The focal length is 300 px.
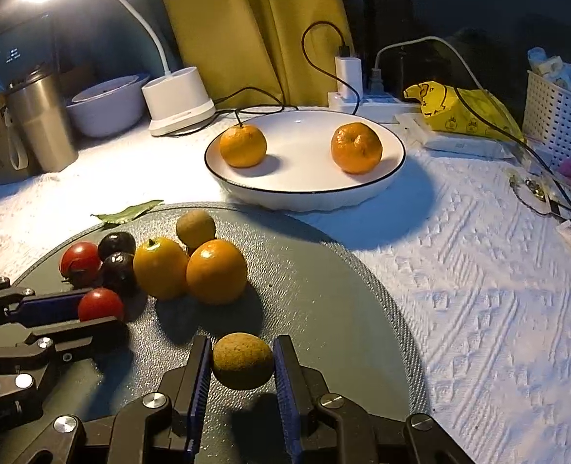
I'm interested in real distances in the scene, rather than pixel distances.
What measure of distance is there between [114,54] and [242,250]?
1.685 ft

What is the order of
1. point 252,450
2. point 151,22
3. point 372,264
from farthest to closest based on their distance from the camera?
1. point 151,22
2. point 372,264
3. point 252,450

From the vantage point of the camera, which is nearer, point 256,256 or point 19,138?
point 256,256

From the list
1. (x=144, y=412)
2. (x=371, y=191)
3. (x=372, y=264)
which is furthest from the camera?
(x=371, y=191)

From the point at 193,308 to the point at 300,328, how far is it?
6.2cm

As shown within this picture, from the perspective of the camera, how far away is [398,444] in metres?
0.060

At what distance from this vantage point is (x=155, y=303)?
163 mm

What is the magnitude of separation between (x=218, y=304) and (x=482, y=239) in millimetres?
193

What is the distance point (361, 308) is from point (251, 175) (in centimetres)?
16.1

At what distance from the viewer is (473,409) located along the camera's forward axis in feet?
0.348

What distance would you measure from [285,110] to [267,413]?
0.412 meters

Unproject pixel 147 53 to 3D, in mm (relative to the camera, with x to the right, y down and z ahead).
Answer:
(-200, -288, 376)

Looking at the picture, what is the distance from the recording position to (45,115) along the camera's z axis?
293 millimetres

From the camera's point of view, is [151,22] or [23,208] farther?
[151,22]

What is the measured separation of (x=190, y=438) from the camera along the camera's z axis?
6.1 centimetres

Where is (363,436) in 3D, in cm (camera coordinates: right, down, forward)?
(2.1, 4.9, 6.0)

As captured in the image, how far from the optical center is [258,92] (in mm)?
445

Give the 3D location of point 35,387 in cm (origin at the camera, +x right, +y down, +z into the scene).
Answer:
(-9.2, 5.6, 7.1)

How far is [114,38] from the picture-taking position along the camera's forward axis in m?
0.409

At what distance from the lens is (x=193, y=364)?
0.090m

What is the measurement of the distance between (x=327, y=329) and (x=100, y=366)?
12.7 centimetres

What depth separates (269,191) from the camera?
19.7 cm

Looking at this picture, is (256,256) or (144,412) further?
(256,256)
